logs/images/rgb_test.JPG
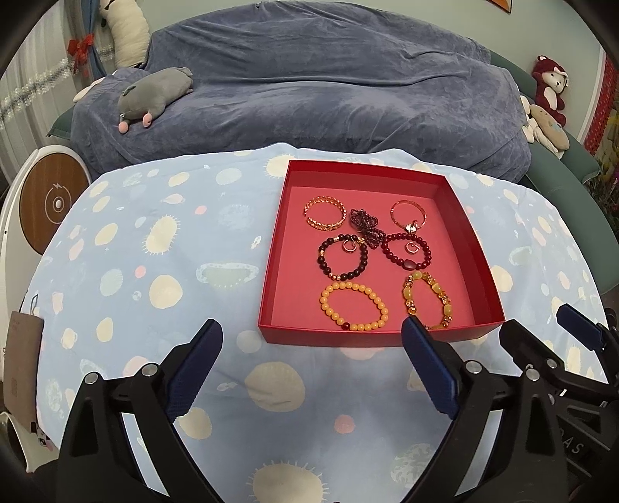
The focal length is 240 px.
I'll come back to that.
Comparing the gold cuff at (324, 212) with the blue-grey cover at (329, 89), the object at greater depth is the blue-grey cover.
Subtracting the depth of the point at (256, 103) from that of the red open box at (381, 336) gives -22.0 inches.
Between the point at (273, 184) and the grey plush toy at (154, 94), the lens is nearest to the point at (273, 184).
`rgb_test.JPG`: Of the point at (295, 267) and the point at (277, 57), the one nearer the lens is the point at (295, 267).
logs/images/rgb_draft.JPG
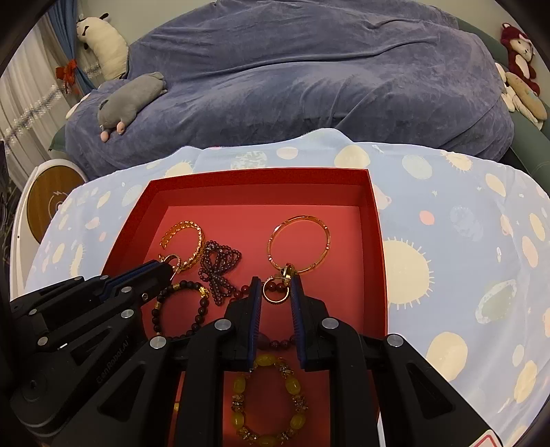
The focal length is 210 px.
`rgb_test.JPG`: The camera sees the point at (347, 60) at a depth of 34.0 inches.
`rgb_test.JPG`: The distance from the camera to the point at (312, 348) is 8.4 inches.
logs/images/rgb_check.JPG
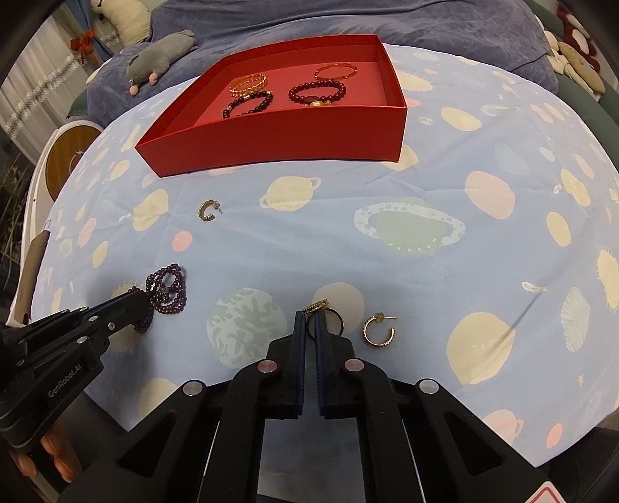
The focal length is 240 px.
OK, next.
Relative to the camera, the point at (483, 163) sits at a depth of 6.0 inches.
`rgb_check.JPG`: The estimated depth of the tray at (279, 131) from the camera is 6.0 inches.
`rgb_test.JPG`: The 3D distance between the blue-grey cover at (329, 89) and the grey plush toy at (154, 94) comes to 28.9 inches.
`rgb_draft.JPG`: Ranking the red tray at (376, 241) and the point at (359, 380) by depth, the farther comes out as the red tray at (376, 241).
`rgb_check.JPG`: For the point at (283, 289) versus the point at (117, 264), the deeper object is the point at (117, 264).
